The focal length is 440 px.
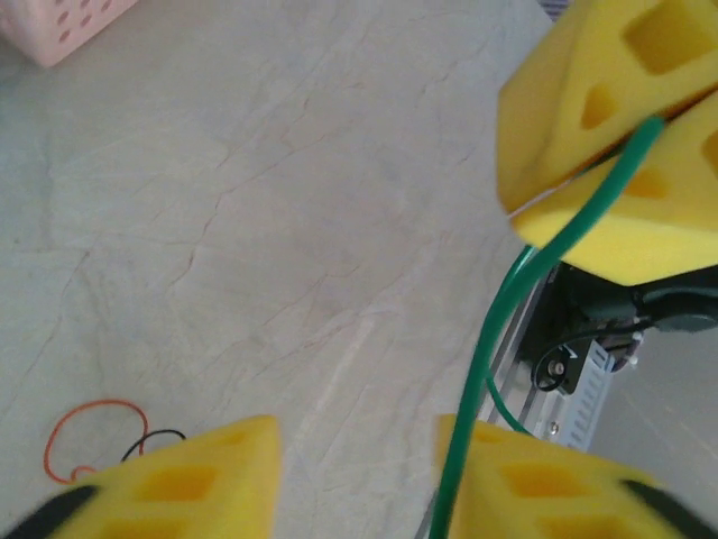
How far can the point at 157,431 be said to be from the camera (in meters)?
0.241

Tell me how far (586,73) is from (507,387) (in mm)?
343

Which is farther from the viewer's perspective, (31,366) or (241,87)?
(241,87)

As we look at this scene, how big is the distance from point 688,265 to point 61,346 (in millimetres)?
260

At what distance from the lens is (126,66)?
259mm

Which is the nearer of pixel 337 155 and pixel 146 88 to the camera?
pixel 146 88

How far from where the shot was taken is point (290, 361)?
28.2cm

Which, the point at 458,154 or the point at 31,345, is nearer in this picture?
the point at 31,345

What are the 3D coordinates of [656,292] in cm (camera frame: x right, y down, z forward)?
(22.1, 1.6, 31.7)

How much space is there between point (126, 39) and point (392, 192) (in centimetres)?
19.9

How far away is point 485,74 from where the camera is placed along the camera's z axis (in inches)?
16.15

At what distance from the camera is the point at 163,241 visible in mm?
256

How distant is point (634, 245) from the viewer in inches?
2.77

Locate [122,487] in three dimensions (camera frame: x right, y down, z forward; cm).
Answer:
(-3.3, 3.1, 6.3)

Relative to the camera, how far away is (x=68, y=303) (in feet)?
0.753

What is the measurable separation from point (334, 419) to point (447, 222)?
0.178m

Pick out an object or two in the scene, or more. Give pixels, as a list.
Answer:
- green cable (494,326)

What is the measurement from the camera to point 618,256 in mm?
75
